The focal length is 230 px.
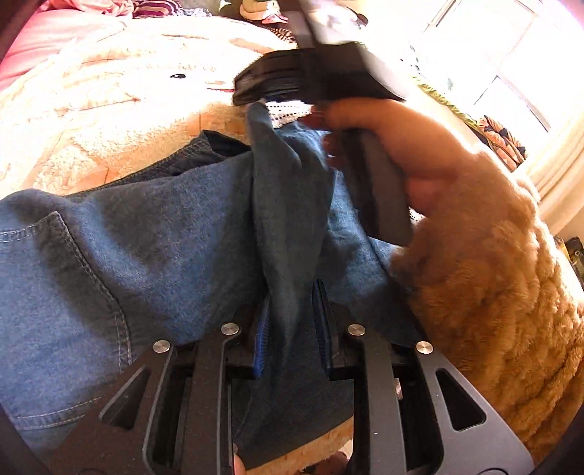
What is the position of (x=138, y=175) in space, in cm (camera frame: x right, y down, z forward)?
(-9.2, -3.5, 11.0)

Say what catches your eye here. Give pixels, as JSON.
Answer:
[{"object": "bright window", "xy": [493, 55]}, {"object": "back pocket", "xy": [55, 292]}]

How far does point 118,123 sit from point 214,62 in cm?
23.6

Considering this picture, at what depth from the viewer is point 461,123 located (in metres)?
1.108

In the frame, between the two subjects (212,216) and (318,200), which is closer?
(212,216)

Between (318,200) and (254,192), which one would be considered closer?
(254,192)

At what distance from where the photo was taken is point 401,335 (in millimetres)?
144

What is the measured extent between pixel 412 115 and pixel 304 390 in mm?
158

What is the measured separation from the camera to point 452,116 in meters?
1.137

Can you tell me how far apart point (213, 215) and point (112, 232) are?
1.91 inches

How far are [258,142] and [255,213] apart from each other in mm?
48

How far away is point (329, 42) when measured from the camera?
0.086 m

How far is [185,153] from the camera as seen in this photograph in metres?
0.116

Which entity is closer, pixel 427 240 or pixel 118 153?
pixel 427 240

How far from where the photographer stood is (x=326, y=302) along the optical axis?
3.90 inches

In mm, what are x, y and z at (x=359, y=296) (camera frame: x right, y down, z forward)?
(48, 44, 148)

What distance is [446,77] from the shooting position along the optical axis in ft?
4.257

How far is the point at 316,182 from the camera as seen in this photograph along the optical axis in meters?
0.154
